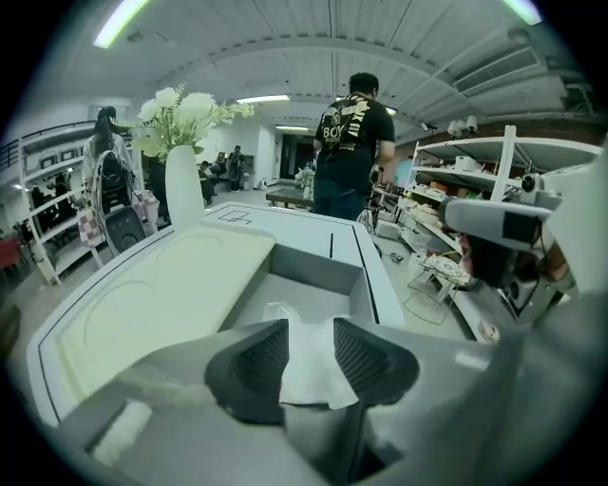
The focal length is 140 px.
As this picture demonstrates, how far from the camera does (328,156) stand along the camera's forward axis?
0.835 meters

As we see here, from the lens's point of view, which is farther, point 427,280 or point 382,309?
point 427,280

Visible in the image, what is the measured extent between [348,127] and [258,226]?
79.9cm

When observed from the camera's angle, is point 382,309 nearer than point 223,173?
Yes

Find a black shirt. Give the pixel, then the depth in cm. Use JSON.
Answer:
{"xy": [351, 134], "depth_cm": 69.0}

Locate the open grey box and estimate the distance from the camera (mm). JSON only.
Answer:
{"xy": [318, 271], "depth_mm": 191}

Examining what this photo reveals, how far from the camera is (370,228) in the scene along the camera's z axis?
2521 millimetres

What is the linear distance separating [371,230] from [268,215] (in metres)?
2.492

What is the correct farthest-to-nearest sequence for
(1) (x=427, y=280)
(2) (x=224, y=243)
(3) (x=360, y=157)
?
(1) (x=427, y=280) > (3) (x=360, y=157) > (2) (x=224, y=243)

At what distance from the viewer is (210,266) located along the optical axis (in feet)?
0.397

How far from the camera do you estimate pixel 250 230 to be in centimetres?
18.6

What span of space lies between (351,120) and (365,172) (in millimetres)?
329

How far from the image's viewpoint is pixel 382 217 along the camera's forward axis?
8.526 feet

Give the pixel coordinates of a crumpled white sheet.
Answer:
[311,371]

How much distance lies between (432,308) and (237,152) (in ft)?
17.520

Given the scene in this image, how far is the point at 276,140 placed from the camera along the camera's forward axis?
167.40 inches

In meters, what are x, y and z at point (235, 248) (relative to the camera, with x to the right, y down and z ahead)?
(-0.082, 0.004, 0.154)

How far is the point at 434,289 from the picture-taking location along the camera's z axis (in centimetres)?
127.4

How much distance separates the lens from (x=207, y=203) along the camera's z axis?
264.9 cm

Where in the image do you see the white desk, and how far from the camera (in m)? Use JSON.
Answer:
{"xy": [286, 221], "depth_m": 0.442}

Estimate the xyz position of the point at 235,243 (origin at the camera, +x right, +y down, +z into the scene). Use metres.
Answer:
(-0.086, -0.002, 0.162)
